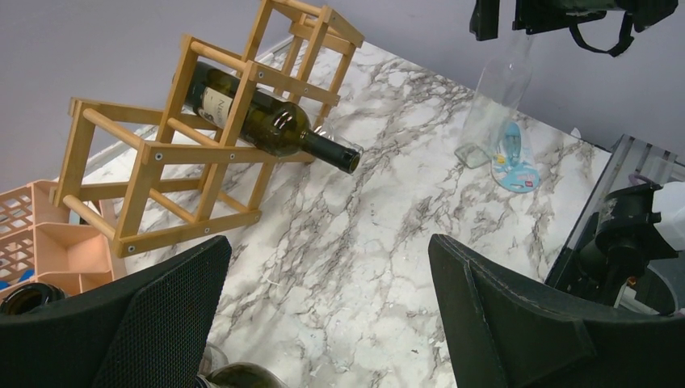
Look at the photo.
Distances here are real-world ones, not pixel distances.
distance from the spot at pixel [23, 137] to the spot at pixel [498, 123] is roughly 753 millimeters
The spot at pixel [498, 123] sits 556 millimeters from the camera.
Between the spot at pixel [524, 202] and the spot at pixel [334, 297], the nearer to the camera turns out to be the spot at pixel [334, 297].
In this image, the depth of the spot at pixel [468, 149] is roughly 640 millimeters.
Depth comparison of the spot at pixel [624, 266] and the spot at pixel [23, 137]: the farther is the spot at pixel [23, 137].
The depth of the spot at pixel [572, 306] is 74 millimeters.
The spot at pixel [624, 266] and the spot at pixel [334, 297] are 365 millimeters apart.
